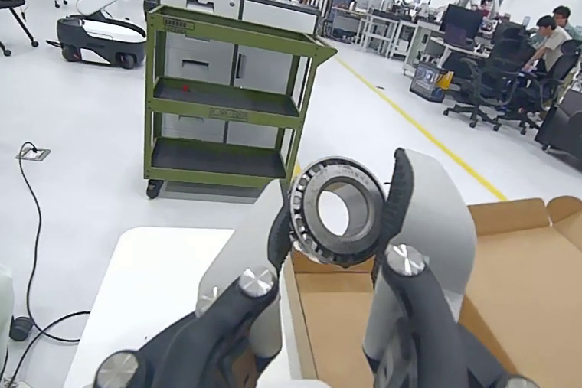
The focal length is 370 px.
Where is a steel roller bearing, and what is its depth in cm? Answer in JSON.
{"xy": [346, 178], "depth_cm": 12.2}
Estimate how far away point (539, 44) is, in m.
3.352
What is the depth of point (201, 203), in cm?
162.2
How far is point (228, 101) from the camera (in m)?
1.528
